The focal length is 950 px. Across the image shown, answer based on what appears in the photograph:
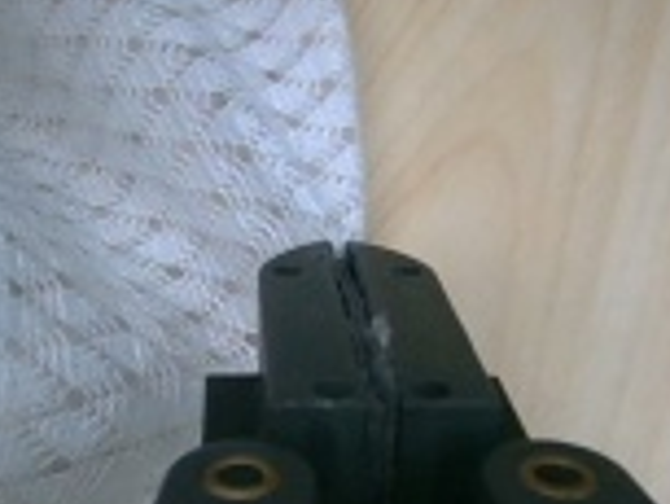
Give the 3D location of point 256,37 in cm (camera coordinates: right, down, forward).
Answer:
(-1.0, -2.8, 12.4)

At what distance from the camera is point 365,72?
5.29 inches

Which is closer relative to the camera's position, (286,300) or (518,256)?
(286,300)

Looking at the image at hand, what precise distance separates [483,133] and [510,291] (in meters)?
0.023

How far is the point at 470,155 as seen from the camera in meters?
0.134

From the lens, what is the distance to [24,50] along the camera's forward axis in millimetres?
125

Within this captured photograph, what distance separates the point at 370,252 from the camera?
103mm

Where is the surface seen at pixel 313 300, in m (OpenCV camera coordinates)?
(-0.002, 0.005, 0.093)

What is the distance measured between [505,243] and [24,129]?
0.066 meters

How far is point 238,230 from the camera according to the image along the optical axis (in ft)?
0.369

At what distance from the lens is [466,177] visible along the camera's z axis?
13.3cm

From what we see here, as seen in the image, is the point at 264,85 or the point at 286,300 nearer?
the point at 286,300

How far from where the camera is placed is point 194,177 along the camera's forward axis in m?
0.115

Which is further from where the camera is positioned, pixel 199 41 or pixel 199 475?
pixel 199 41

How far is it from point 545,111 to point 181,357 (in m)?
0.065

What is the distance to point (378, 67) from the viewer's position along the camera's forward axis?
0.448 feet

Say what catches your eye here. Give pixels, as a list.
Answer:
- white mesh bag (59, 63)
